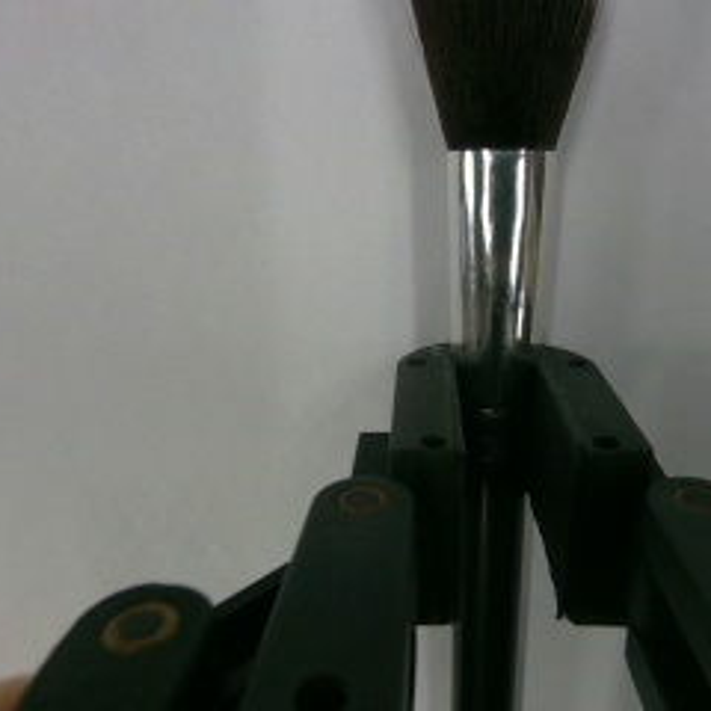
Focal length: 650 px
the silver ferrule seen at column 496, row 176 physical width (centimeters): 1.1
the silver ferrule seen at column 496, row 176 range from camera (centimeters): 8.2
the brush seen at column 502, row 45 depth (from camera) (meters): 0.078
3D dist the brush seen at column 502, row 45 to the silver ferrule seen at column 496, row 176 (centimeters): 1.5
